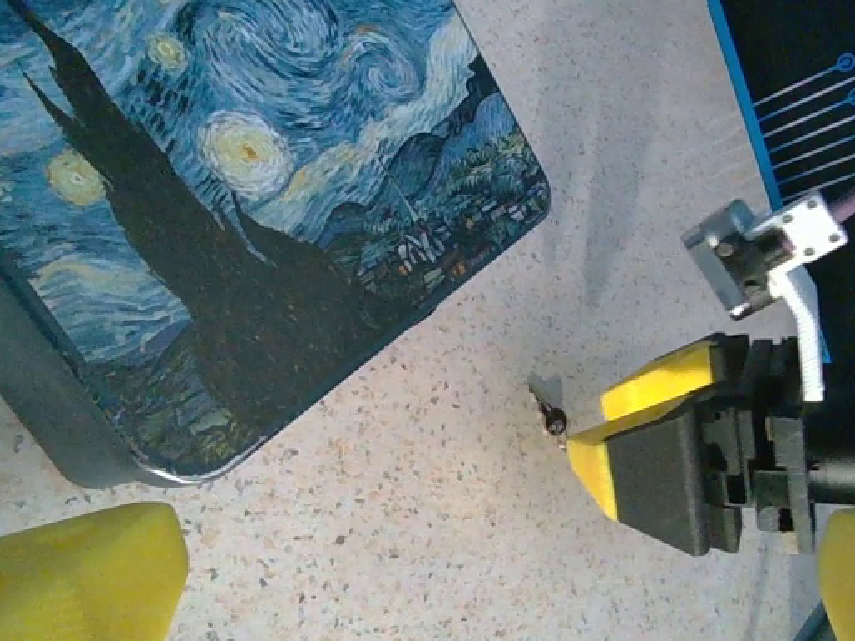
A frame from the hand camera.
how much sideways and how much vertical for the gripper to target the painted box located at [245, 149]
Report lengths in m. A rough figure will do.
=> 0.06 metres to the left, 0.03 metres up
what depth is the painted box located at [245, 149] at
Report lengths in m. A rough figure will do.
=> Approximately 0.16 metres
